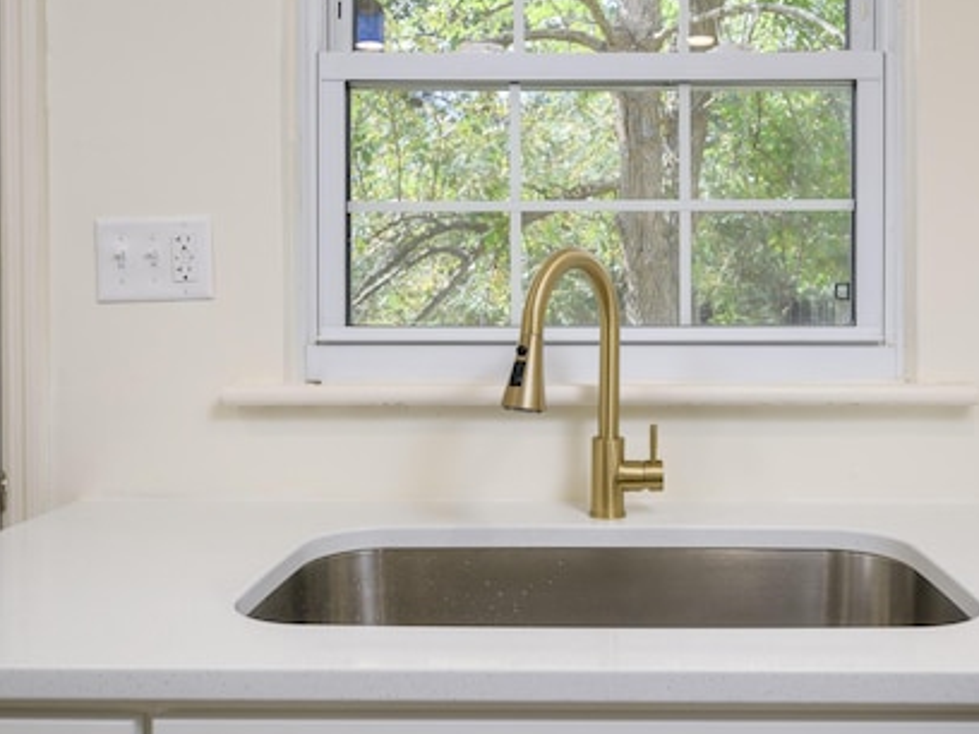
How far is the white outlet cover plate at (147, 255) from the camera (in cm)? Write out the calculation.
Endpoints: (95, 259), (212, 259)
Actual size: about 17.3 cm
Apparent size = 212 - 95 = 117 px
Focal length: about 880 px
Distance from the camera = focal length * actual size / apparent size = 880 * 17.3 / 117 = 130.1 cm
